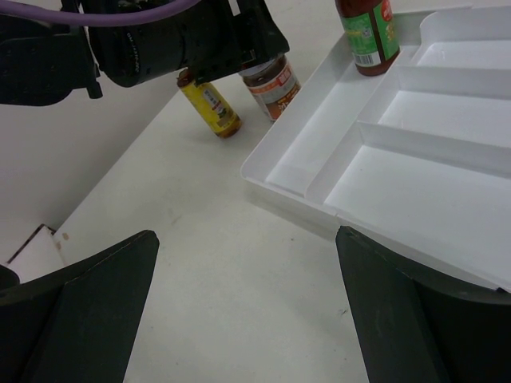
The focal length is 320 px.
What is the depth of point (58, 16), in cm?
19.7
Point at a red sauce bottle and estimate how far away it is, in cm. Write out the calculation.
Location: (368, 19)
Edges: (349, 39), (394, 27)
Size in pixels = sqrt((394 - 349)**2 + (39 - 27)**2) = 47 px
Actual size ~ 4.9 cm
Depth = focal length * actual size / size in pixels = 320 * 4.9 / 47 = 33.4 cm
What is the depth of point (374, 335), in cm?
10.1
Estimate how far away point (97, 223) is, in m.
0.532
